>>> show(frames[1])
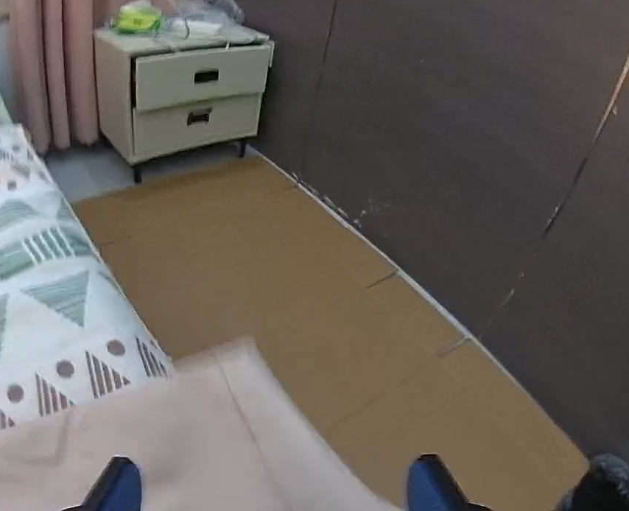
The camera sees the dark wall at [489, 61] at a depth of 80.4 centimetres.
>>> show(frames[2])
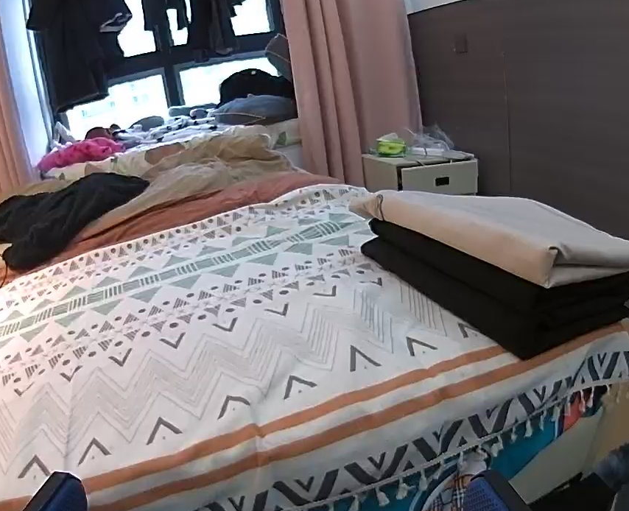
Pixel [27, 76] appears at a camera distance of 188.7 centimetres.
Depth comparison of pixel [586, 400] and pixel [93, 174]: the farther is pixel [93, 174].
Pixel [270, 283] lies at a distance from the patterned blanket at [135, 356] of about 26.5 centimetres.
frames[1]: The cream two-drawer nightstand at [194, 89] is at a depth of 114.5 centimetres.
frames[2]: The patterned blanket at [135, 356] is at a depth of 58.8 centimetres.
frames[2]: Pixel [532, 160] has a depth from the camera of 164.1 centimetres.
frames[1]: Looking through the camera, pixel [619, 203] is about 68.7 centimetres away.
